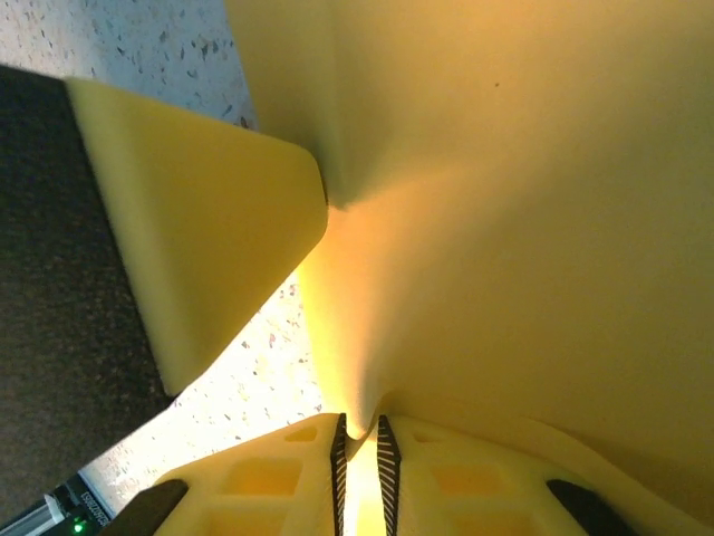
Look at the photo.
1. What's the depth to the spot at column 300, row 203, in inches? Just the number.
2.7
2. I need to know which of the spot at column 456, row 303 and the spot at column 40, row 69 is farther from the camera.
spot at column 40, row 69
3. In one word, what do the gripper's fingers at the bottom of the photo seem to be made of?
Plastic
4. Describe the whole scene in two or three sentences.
A yellow two-fingered gripper with dark ridged tips reaches in from the bottom of the view, next to a large, smooth yellow sheet-like surface. On the left is a block-like object with a yellow part and a dark, speckled part. A pale speckled surface shows behind them, and a small green light glows on a device in the lower left corner.
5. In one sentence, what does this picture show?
It shows a close-up of a yellow gripper at the edge of a large yellow sheet-like surface, with a yellow and dark speckled block-like object on the left.
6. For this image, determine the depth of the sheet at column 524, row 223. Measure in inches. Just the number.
2.4
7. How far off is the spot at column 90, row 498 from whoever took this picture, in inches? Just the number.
14.5
